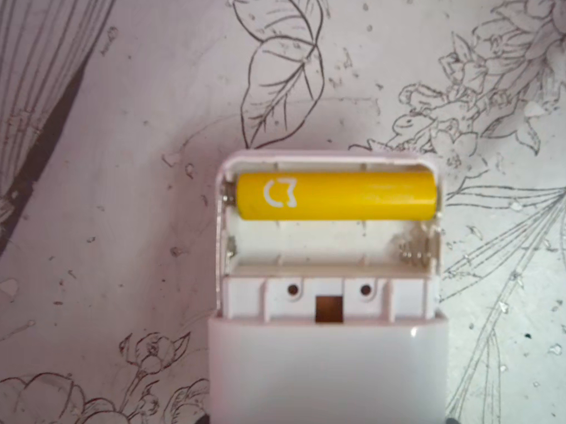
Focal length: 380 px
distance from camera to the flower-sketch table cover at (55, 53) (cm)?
About 12.6 cm
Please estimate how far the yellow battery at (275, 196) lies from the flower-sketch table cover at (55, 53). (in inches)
About 4.1 in
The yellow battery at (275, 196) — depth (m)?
About 0.080 m
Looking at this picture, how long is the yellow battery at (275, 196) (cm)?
About 4.3 cm
